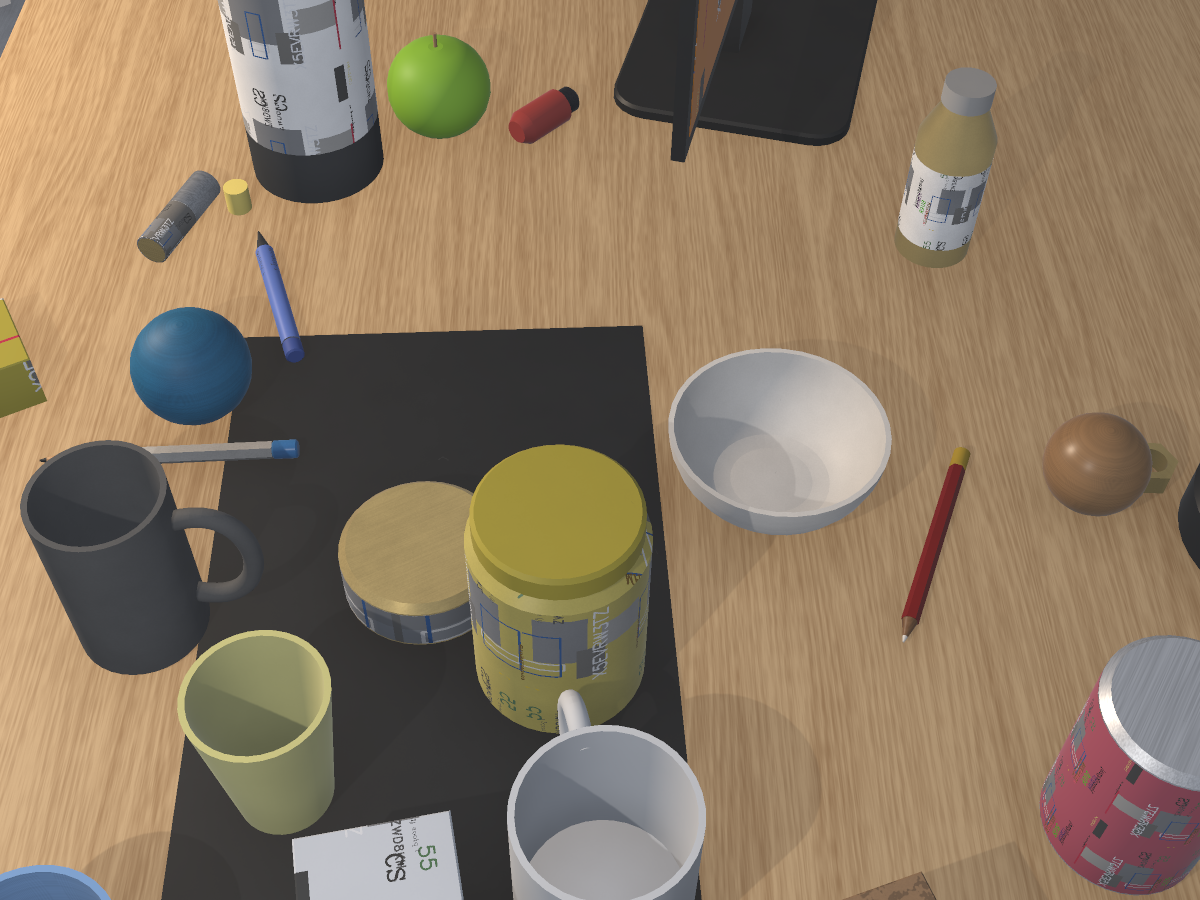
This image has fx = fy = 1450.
The can seen at <1132, 772> sits 60 cm from the camera.
The distance between the camera and the point at <316, 21> comes out to 87 cm.
Looking through the camera, the marker seen at <279, 301> is about 89 cm away.
